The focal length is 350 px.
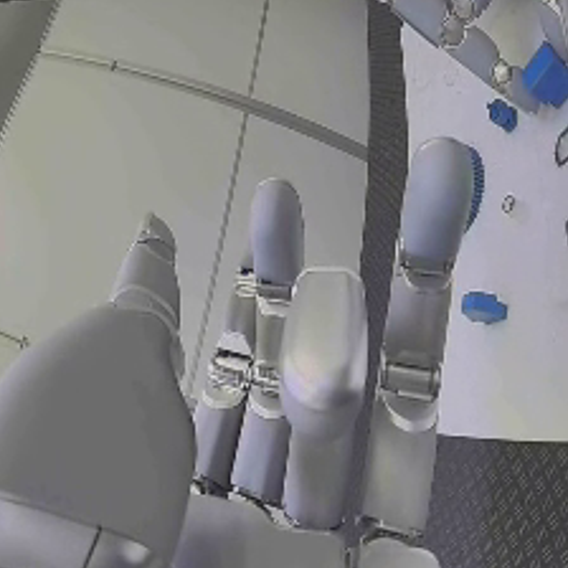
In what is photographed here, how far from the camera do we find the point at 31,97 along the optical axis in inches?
38.12

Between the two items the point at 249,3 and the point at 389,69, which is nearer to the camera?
the point at 389,69

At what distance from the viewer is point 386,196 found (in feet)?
1.296

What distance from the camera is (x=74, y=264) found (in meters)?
0.941

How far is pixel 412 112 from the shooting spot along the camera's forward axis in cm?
35.0

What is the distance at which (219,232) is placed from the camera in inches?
41.72

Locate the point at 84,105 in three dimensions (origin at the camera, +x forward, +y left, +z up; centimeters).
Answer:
(101.3, 67.2, 52.8)

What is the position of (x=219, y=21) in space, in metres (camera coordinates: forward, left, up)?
(1.145, 0.191, 0.788)

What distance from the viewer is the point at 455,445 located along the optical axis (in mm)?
228

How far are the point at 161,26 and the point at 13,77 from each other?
96.9 centimetres

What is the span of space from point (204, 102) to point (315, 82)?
405 mm

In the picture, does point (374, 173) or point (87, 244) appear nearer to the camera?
point (374, 173)

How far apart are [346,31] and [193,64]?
0.609 metres

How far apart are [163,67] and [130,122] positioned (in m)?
0.208

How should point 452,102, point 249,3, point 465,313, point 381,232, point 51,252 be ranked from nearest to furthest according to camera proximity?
1. point 465,313
2. point 452,102
3. point 381,232
4. point 51,252
5. point 249,3

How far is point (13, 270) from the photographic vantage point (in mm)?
884

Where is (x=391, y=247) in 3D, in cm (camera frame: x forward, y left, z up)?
(38.1, -11.9, 3.2)

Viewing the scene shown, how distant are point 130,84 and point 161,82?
11.1 cm

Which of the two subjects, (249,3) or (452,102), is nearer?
(452,102)

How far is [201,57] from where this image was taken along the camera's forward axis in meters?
1.111

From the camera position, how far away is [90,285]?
94.6 cm

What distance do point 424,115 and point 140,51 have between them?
111.7 cm

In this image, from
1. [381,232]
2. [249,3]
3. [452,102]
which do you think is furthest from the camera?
[249,3]
